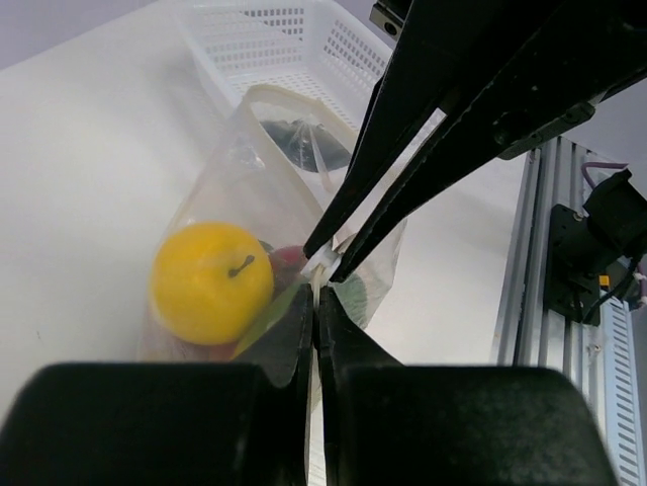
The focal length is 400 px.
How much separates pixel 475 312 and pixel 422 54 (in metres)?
0.409

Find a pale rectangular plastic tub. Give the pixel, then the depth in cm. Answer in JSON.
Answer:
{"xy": [293, 41], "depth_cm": 62.6}

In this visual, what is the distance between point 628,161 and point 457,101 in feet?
2.681

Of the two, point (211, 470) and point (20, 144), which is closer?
point (211, 470)

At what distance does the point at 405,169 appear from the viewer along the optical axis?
119 millimetres

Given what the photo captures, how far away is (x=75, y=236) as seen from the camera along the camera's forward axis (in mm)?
398

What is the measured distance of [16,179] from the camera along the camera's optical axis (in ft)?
1.377

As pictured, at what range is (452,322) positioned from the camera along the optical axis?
441 mm

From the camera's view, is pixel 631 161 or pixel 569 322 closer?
pixel 569 322

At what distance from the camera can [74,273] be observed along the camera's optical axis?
1.232 ft

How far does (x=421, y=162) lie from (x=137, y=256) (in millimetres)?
363

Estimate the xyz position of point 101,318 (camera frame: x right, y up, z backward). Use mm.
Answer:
(-204, -66, -357)

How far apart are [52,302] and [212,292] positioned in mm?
222

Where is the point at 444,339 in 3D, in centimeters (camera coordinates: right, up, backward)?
(12.9, -10.0, -42.5)

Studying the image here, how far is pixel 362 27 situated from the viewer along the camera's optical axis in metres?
0.579

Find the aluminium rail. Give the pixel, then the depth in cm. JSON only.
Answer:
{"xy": [533, 262], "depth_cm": 52.4}

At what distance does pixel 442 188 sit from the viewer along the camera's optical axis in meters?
0.115

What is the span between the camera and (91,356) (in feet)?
1.104

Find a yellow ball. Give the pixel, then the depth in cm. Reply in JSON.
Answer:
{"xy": [210, 280], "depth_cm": 23.4}

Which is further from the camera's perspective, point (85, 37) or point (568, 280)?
point (85, 37)
